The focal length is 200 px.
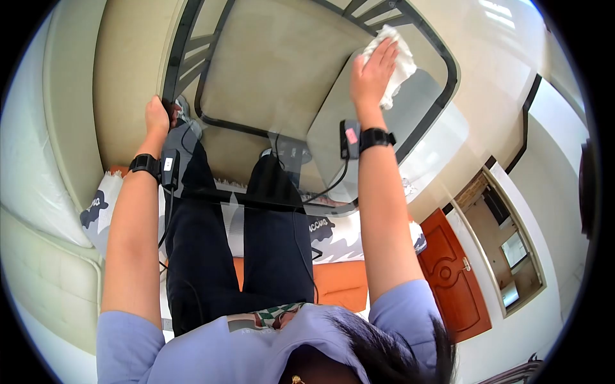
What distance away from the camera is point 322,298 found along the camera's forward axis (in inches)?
53.81

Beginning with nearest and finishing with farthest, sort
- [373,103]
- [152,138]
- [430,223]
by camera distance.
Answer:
[152,138] < [373,103] < [430,223]

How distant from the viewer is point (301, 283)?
0.467 meters

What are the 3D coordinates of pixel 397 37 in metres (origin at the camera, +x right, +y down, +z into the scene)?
(0.207, -0.308, 0.264)

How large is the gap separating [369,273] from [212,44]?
0.792 metres

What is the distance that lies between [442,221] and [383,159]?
7.846 feet

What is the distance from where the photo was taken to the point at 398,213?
262mm

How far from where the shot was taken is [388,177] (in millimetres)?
282

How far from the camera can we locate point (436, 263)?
2.069m

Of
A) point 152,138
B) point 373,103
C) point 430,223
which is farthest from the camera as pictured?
point 430,223

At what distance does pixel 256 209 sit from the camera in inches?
25.42

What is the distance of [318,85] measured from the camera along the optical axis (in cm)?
76.8

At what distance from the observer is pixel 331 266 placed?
4.470ft

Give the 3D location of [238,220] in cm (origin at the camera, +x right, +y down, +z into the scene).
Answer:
(-25.0, 13.7, 84.6)

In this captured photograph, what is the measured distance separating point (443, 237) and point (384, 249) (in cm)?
244.4

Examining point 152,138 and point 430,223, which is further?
point 430,223

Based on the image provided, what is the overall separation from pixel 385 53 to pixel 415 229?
62.44 inches

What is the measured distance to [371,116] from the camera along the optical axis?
0.321m

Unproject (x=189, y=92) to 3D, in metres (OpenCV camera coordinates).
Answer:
(-0.434, -0.398, 0.652)

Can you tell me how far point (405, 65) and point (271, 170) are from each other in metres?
0.560

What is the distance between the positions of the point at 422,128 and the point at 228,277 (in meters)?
0.707

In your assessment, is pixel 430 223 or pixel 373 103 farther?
pixel 430 223
